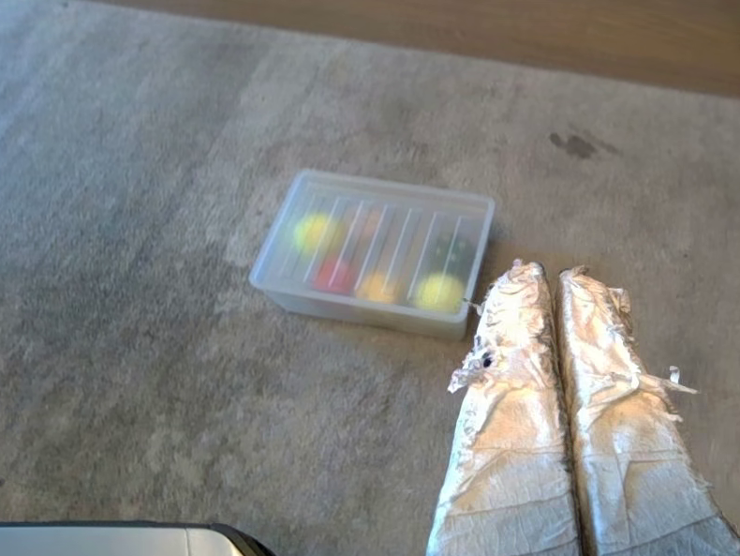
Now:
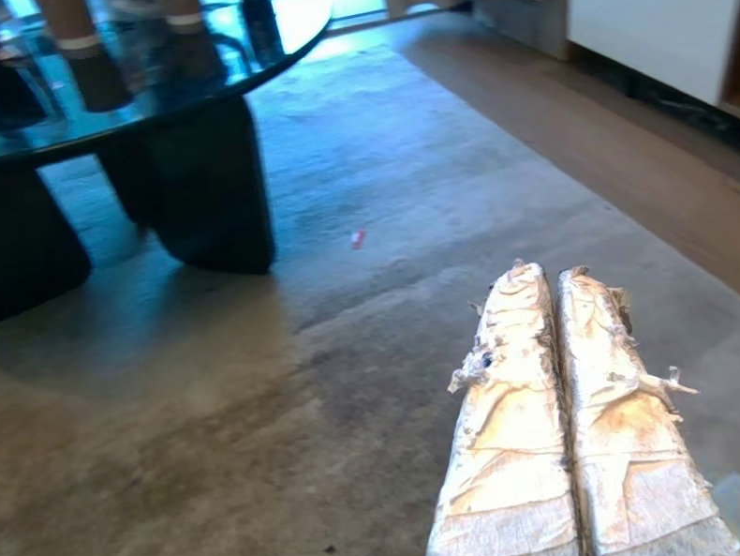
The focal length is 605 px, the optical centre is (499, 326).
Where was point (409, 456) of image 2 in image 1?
[260, 309]
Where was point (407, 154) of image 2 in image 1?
out of view
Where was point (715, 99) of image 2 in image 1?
out of view
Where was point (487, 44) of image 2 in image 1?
out of view
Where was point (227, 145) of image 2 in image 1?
out of view
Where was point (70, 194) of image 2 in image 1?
out of view
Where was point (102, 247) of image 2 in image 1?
out of view
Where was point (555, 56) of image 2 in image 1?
out of view
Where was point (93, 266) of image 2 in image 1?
out of view
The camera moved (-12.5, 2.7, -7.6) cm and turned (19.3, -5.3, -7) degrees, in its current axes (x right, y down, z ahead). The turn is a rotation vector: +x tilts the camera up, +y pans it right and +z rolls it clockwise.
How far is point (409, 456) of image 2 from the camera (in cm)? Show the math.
Same point in image 1: (260, 309)
Lens distortion: small
Without the rotation = (260, 309) rotated by (-19.3, 5.3, 7) degrees = (306, 489)
Disparity in x = 306 - 409 = -103 px
Pixels from centre = 306 - 499 = -193 px
Depth = (focal length * move right - pixels from centre * move ahead) / disparity = (605 * (-12.5) - (-193) * (-7.6)) / (-103) = (-7562.5 - 1466.8) / (-103) = -9029.3 / (-103) = 87.7 cm
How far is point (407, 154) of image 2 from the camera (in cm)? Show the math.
Same point in image 1: out of view, so can't triangulate
Depth by eye ~ 151.8 cm
